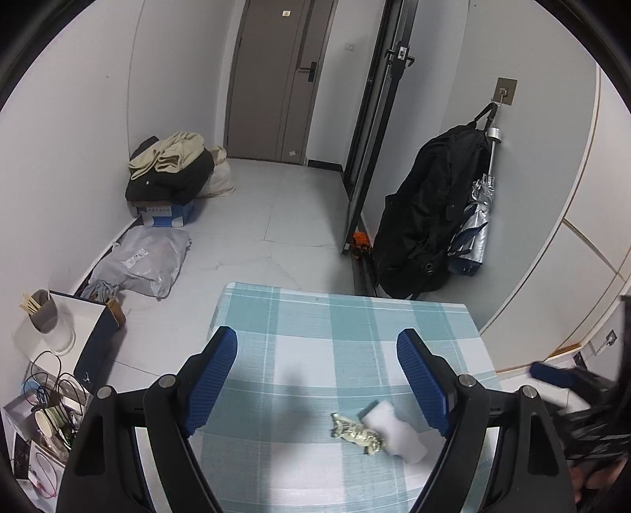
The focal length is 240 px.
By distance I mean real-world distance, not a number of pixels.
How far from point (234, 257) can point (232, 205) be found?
525 mm

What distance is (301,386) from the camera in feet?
0.850

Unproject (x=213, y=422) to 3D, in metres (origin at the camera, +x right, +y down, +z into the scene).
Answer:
(-0.106, 0.161, 0.202)

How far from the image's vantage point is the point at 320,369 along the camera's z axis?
280mm

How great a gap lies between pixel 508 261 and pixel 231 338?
0.498 meters

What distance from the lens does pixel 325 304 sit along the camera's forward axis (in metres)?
0.361

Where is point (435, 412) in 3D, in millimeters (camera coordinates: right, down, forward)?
(43, 51, 67)

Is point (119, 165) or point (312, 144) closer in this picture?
point (119, 165)

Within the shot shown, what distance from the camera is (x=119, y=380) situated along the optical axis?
511 millimetres

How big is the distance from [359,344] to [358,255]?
2.816 feet

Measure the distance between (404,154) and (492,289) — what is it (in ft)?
2.236

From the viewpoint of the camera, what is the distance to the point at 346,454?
0.665ft

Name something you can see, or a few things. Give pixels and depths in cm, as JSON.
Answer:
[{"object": "crumpled gold wrapper", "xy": [357, 433], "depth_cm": 21.1}, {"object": "teal-and-white checked tablecloth", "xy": [339, 332], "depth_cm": 32.8}, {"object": "white crumpled tissue", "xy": [394, 429], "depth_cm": 21.1}, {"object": "silver umbrella", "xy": [473, 221], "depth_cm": 39.9}]

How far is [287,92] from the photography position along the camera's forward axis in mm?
1822

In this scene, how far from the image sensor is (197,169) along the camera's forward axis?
3.214ft

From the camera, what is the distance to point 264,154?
2220 mm

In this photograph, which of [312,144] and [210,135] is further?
[312,144]

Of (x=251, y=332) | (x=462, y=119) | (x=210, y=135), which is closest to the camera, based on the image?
(x=251, y=332)
